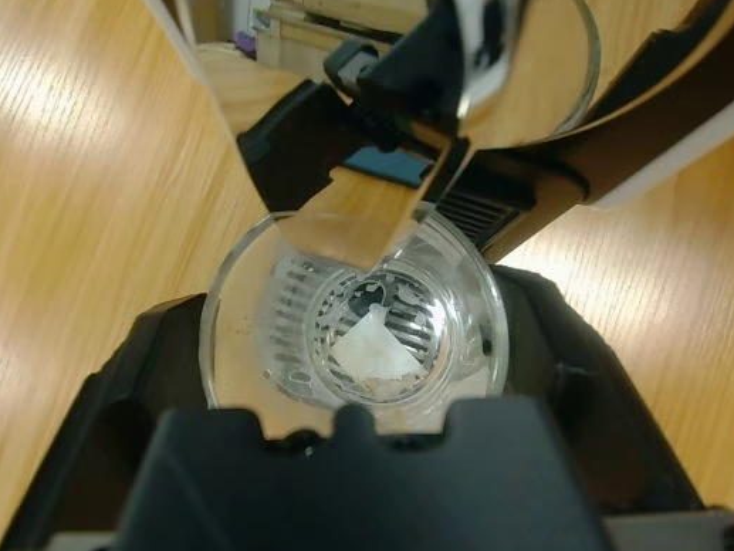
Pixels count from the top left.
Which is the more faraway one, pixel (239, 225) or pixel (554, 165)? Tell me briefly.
pixel (239, 225)

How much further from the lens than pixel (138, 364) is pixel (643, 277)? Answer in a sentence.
It's 128 mm deeper.

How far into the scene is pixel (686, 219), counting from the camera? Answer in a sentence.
It's roughly 216 mm from the lens.

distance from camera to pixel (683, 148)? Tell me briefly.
72 mm.

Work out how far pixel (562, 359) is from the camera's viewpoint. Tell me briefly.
82 mm from the camera.

